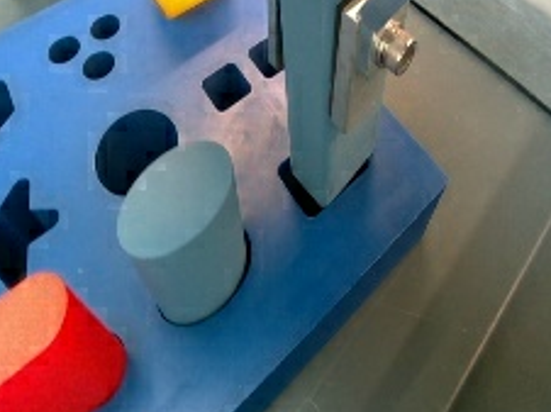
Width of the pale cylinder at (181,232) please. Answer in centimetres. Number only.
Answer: 4.6
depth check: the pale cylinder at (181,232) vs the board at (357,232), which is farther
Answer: board
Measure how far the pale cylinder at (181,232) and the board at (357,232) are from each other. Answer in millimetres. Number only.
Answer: 89
